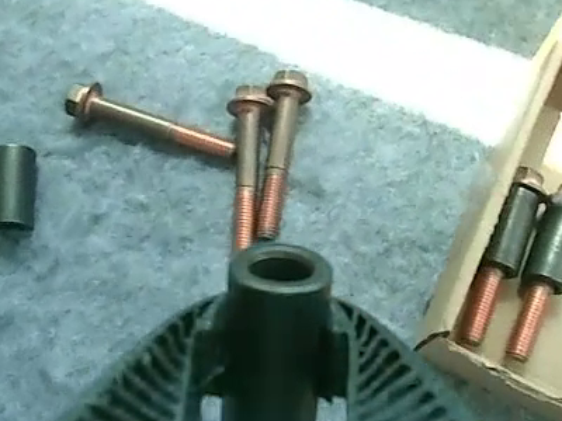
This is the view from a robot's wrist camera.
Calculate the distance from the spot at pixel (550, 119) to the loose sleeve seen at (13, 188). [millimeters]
229
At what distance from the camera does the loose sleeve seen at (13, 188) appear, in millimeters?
254
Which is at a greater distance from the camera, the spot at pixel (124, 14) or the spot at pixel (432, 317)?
spot at pixel (124, 14)
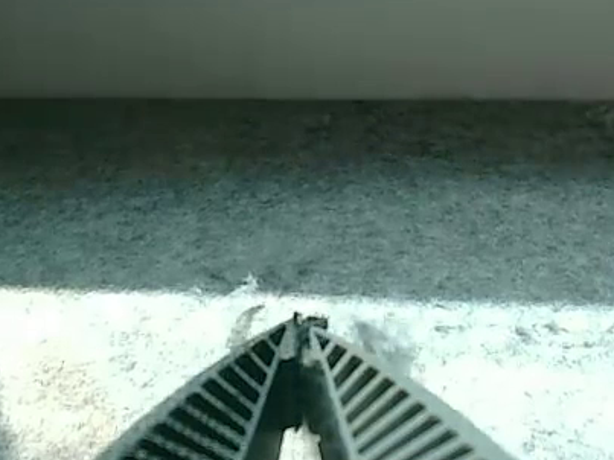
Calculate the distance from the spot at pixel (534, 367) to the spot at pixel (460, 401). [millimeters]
35
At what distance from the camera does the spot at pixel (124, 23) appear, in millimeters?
455
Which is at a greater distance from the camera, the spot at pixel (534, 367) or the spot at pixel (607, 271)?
spot at pixel (607, 271)
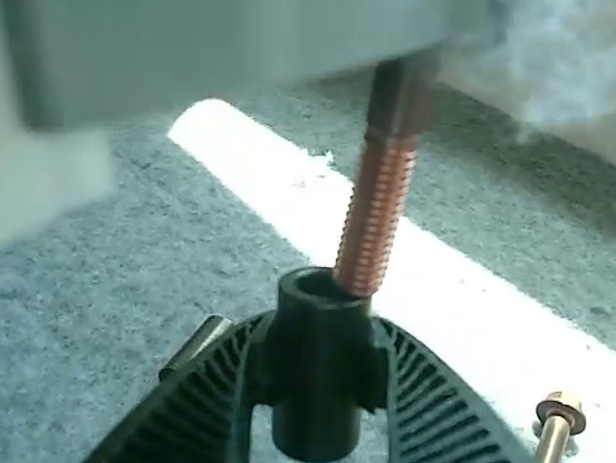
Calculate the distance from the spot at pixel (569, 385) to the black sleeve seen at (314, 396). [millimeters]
195
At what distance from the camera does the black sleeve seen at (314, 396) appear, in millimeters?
113
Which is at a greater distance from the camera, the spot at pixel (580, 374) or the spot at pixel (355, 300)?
spot at pixel (580, 374)
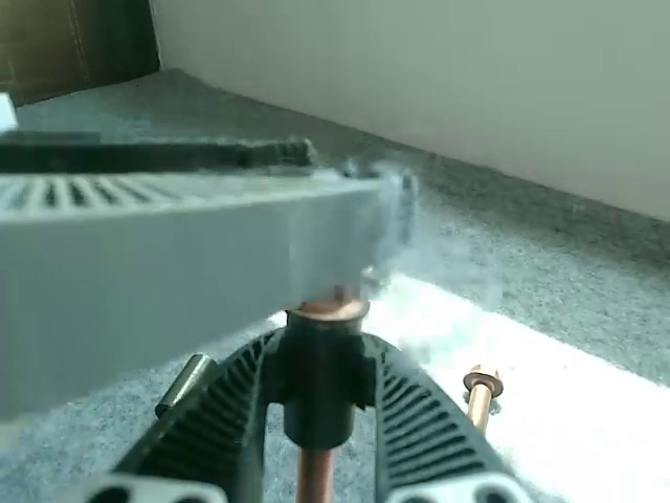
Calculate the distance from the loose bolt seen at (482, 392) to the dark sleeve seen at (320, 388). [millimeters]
151
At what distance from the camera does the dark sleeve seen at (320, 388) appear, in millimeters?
113
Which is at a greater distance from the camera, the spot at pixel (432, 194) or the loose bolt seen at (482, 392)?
spot at pixel (432, 194)
